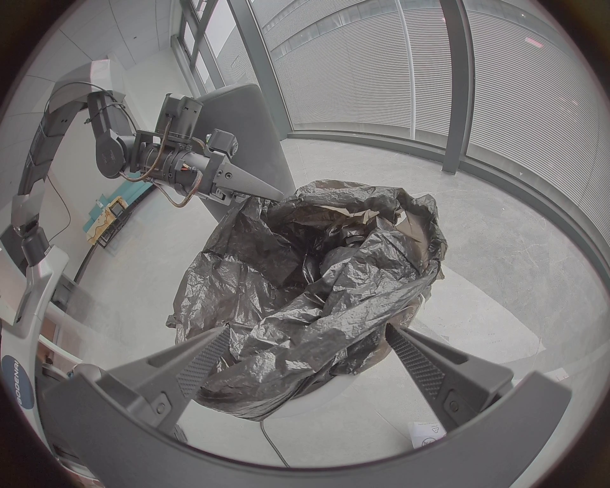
> How much distance separates the camera from the spot at pixel (367, 378), in inches?
That's 9.5 inches.
> What distance is there between the spot at pixel (424, 131) and the spot at pixel (203, 190), in inches?
Just about 39.1 inches.
> Which one is closer to the lens, the spot at pixel (339, 239) or the spot at pixel (263, 139), in this image?
That's the spot at pixel (339, 239).
> Find the distance between the spot at pixel (328, 116) and the camera. I need it in inches.
The spot at pixel (328, 116) sits about 40.3 inches away.
> Give me the range from the camera to the spot at pixel (424, 131). I need it in inches.
Around 23.8 inches.
> quick q: the spot at pixel (203, 190) under 15 inches from the cam?
Yes
> How far away from the viewer does the spot at pixel (337, 223) sit, in inches?
I'd estimate 6.2 inches.
